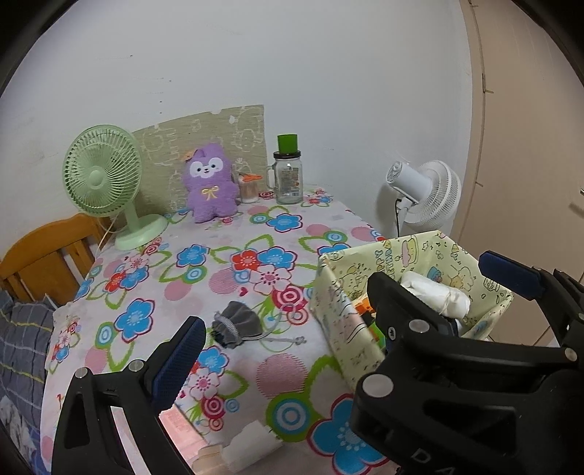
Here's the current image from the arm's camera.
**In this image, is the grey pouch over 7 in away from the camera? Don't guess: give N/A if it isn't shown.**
Yep

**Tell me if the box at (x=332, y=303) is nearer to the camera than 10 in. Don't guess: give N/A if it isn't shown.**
Yep

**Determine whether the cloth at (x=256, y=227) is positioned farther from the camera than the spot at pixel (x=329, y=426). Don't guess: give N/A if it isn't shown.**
Yep

